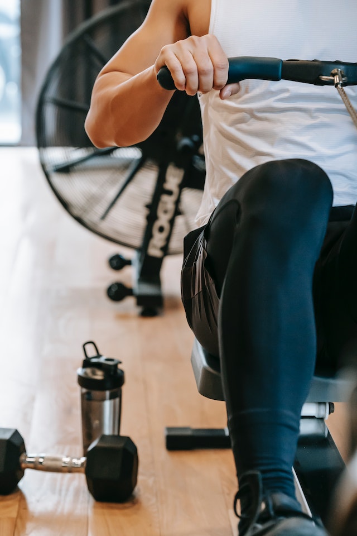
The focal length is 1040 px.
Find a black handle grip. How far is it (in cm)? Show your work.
Location: (236, 70)
Endpoints: (157, 78), (281, 66)
Apparent size = √((281 - 157)² + (78 - 66)²) = 125 px
Actual size ≈ 16.1 cm
Distance from the camera = focal length · actual size / apparent size = 1040 · 16.1 / 125 = 134.0 cm
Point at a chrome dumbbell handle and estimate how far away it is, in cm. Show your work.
Location: (53, 463)
Endpoints: (19, 460), (85, 465)
Apparent size = √((85 - 19)² + (465 - 460)²) = 66 px
Actual size ≈ 11.0 cm
Distance from the camera = focal length · actual size / apparent size = 1040 · 11.0 / 66 = 173.3 cm
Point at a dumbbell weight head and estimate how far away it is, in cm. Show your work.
Location: (112, 468)
Endpoints: (109, 502), (114, 435)
Apparent size = √((114 - 109)² + (502 - 435)²) = 67 px
Actual size ≈ 11.1 cm
Distance from the camera = focal length · actual size / apparent size = 1040 · 11.1 / 67 = 172.3 cm
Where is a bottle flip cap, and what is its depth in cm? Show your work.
Location: (99, 371)
Endpoints: (83, 359), (120, 387)
Apparent size = √((120 - 83)² + (387 - 359)²) = 46 px
Actual size ≈ 8.1 cm
Distance from the camera = focal length · actual size / apparent size = 1040 · 8.1 / 46 = 183.1 cm
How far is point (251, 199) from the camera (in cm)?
128.0
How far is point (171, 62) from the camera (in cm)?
131.9
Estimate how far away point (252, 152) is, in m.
1.520
